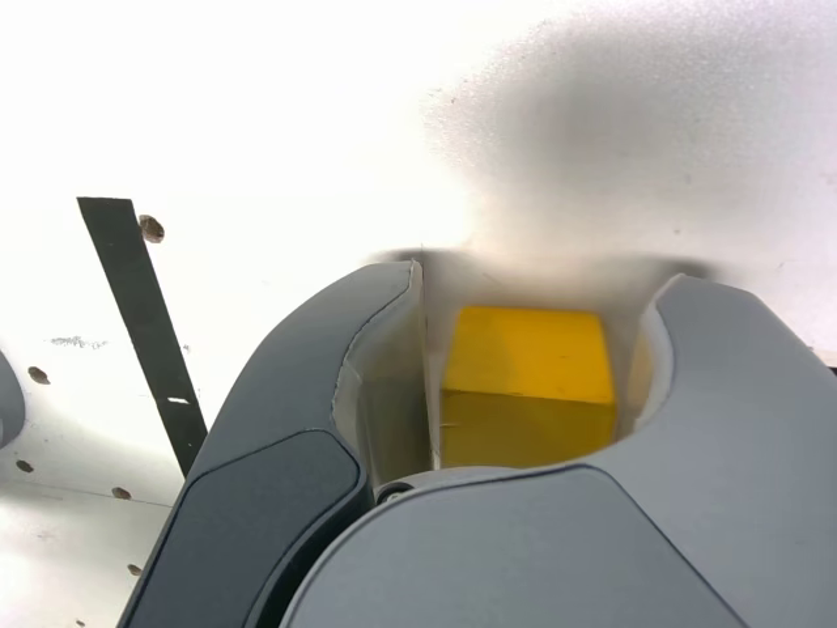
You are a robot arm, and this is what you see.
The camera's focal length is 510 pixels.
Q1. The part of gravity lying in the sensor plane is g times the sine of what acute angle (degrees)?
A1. 32°

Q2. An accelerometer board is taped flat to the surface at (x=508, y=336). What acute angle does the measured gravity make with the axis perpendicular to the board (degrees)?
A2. 89°

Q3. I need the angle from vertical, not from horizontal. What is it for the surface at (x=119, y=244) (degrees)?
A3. 90°

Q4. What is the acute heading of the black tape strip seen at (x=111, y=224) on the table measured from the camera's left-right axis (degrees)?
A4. 87°

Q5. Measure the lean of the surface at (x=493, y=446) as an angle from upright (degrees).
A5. 82°

